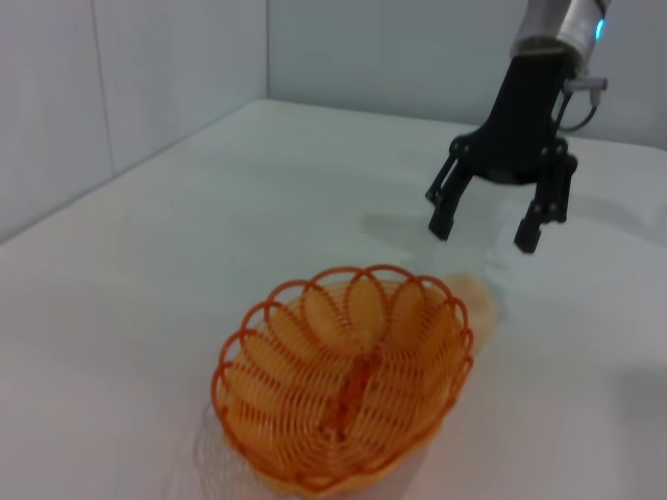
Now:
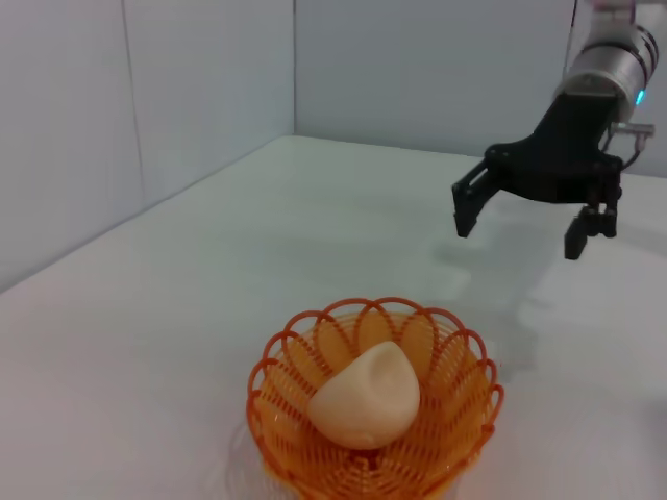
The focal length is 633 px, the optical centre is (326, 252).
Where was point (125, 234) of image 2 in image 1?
[94, 202]
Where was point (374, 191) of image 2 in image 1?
[348, 158]
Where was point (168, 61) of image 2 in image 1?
[136, 22]
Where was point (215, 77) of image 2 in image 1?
[185, 39]
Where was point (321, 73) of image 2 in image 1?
[295, 36]
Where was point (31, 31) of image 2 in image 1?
out of view
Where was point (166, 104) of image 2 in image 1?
[134, 67]
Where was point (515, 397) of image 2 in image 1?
[483, 366]
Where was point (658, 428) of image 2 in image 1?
[620, 396]
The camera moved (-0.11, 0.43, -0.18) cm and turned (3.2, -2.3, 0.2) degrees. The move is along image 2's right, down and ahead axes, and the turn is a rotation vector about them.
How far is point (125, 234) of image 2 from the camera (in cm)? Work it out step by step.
Same point in image 1: (94, 202)
Lens distortion: small
Corrected for the turn = (94, 202) rotated by (-3.2, 2.3, -0.2) degrees = (123, 239)
Disparity in y = 239 - 234 = 5 px, too small to triangulate
Depth ≈ 66.0 cm
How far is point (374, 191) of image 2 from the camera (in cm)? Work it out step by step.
Same point in image 1: (348, 158)
Lens distortion: small
Corrected for the turn = (348, 158) rotated by (-3.2, 2.3, -0.2) degrees = (373, 194)
Disparity in y = 194 - 191 = 3 px, too small to triangulate
Depth ≈ 78.6 cm
